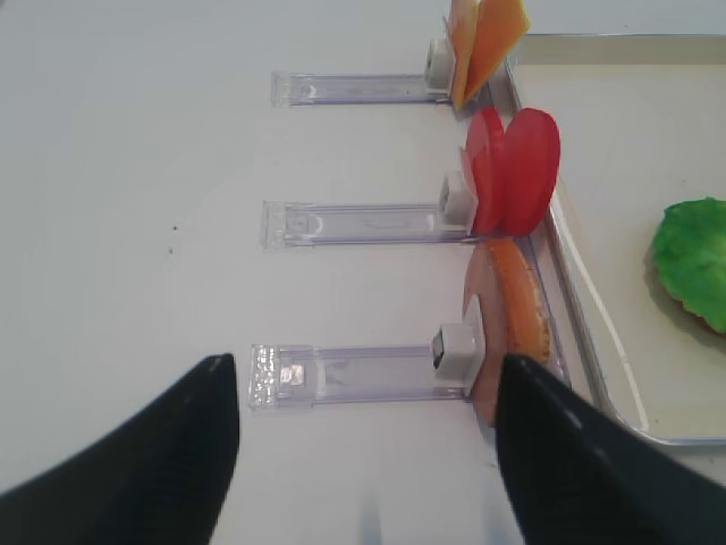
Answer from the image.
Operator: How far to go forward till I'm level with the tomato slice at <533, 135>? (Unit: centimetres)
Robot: 23.8 centimetres
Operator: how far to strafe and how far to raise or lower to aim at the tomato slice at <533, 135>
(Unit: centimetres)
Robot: 10.5 centimetres right and 1.0 centimetres up
